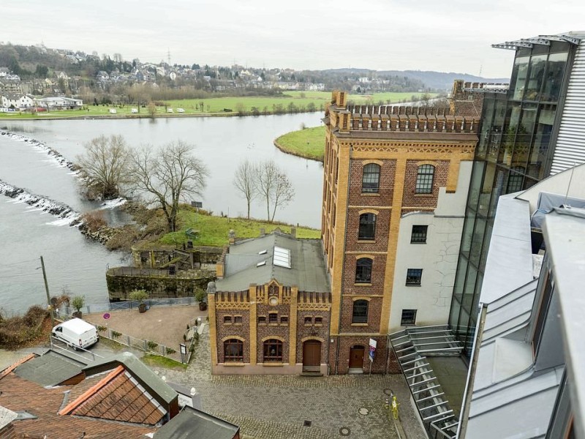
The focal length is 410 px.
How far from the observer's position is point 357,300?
77.2 ft

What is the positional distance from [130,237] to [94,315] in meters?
18.1

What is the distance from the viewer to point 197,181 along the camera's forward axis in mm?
56000

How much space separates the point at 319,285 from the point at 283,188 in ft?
115

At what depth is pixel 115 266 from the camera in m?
43.1

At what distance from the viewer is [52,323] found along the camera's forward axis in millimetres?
29406

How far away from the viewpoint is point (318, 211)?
5831 cm

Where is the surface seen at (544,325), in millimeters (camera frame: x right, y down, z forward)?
(2733, 1154, 4445)

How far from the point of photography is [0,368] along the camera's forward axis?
961 inches

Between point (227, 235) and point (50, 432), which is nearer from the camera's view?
point (50, 432)

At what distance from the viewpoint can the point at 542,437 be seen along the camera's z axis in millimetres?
3537

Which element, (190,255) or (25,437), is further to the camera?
(190,255)

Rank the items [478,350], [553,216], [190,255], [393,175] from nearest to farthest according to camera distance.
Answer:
[553,216]
[478,350]
[393,175]
[190,255]

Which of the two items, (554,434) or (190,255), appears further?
(190,255)

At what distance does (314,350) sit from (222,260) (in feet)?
26.1

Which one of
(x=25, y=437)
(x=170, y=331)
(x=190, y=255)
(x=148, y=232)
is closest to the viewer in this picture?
(x=25, y=437)

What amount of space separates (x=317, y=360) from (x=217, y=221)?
30.4 m

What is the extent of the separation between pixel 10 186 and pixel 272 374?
64638 mm

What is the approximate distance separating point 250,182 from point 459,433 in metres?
56.1

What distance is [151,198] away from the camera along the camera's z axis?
63344 mm

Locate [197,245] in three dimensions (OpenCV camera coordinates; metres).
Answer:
(-10.05, 2.76, 43.50)

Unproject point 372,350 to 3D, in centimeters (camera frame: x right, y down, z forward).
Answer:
(461, 756, 2359)

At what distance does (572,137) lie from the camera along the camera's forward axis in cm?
1389
